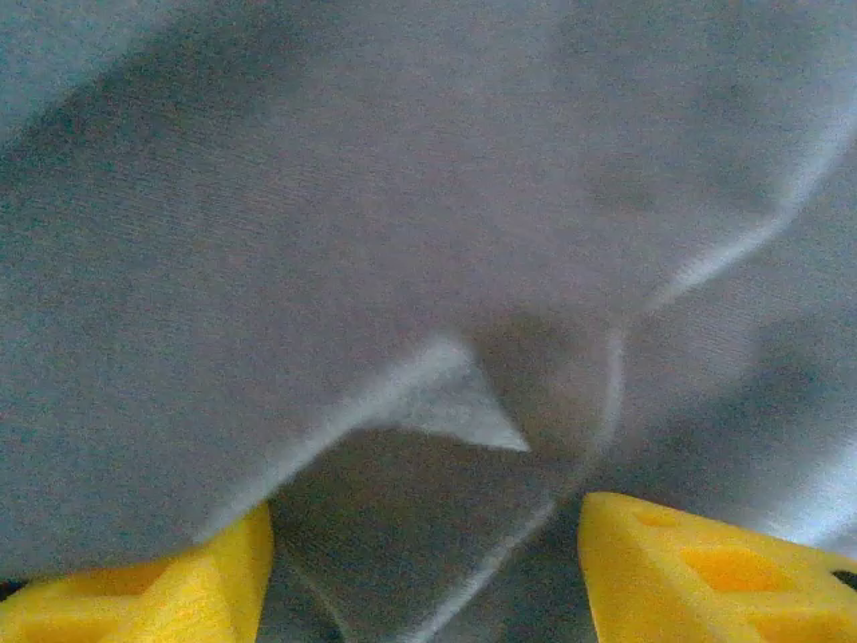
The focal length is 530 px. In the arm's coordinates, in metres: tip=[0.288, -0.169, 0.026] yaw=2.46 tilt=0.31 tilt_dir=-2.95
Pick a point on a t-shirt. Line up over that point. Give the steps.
T-shirt: at (402, 268)
Where the gripper would land: (421, 511)
Gap right in the image ≈ -0.002 m
Gap up in the image ≈ 0.044 m
Image right, in the arm's axes = (cos(yaw), sin(yaw)) = (cos(2.46), sin(2.46)) = (-0.777, 0.630)
Image up, in the arm's axes = (-sin(yaw), cos(yaw)) = (-0.630, -0.777)
Move = gap right × image right + gap up × image up = -0.002 × (-0.777, 0.630) + 0.044 × (-0.630, -0.777) = (-0.026, -0.035) m
Target = tip + move = (0.288, -0.169) + (-0.026, -0.035) = (0.262, -0.204) m
Distance to move = √((-0.026)² + (-0.035)²) = 0.044 m
Lined up already (within 0.02 m)? 0.044 ≥ 0.02, so no
